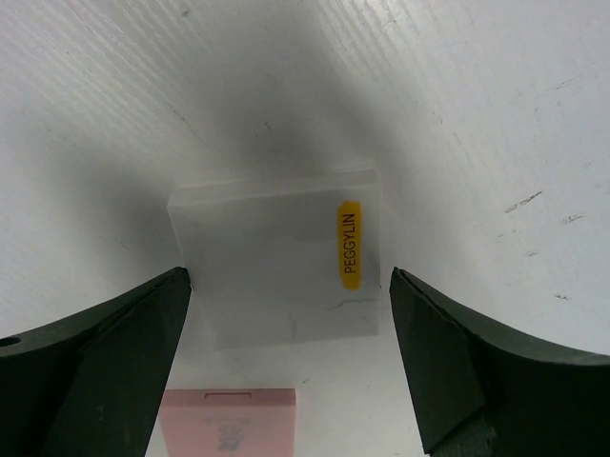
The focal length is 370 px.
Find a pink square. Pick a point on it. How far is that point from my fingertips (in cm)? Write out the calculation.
Where the fingertips would meet: pixel (289, 275), depth ~ 14.9 cm
Pink square: pixel (204, 423), depth ~ 20.4 cm
Forward = object depth - fingertip depth = 20.4 - 14.9 = 5.5 cm
Right of the fingertips ~ -4.9 cm
Down from the fingertips ~ 8.8 cm
Total distance = sqrt(forward**2 + right**2 + down**2) = sqrt(5.5**2 + (-4.9)**2 + 8.8**2) = 11.5 cm
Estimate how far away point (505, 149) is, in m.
0.137
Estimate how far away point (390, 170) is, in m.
0.140
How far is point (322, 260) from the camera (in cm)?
14.7
